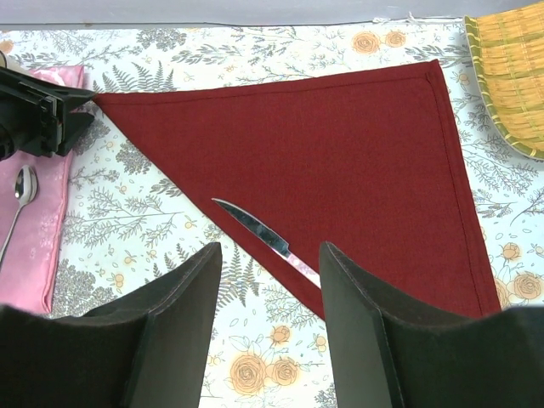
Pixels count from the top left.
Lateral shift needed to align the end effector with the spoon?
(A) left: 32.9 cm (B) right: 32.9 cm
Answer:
A
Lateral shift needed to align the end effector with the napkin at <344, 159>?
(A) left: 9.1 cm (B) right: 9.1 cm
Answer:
B
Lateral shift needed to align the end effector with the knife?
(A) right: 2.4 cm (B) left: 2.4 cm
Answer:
B
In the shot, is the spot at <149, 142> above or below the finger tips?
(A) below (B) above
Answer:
B
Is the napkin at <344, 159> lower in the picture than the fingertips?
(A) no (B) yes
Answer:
A
